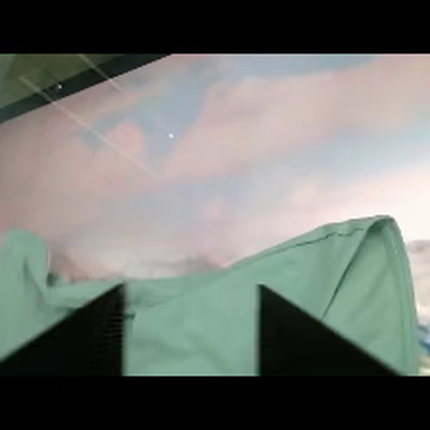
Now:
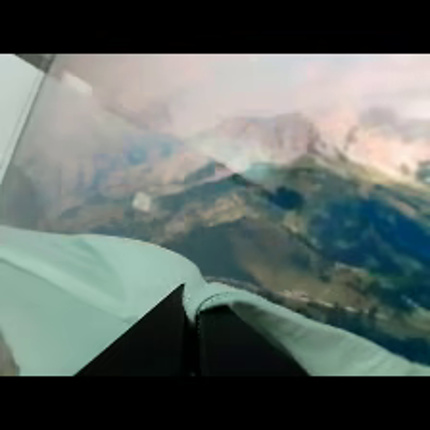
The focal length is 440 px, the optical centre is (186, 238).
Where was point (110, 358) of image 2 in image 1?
on the gripper
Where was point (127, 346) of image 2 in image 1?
on the gripper
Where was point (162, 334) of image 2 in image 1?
on the gripper
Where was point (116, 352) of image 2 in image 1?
on the gripper
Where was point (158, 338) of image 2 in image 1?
on the gripper
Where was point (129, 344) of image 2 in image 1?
on the gripper
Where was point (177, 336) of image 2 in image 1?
on the gripper
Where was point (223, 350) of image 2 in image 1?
on the gripper
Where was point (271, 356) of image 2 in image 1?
on the gripper
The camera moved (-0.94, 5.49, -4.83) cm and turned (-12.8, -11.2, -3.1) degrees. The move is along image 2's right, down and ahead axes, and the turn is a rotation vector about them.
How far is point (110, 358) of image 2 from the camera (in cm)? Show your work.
Same point in image 1: it moves with the camera, so can't triangulate
Depth ~ 11.0 cm
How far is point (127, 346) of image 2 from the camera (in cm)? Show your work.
Same point in image 1: it moves with the camera, so can't triangulate
Depth ~ 11.5 cm
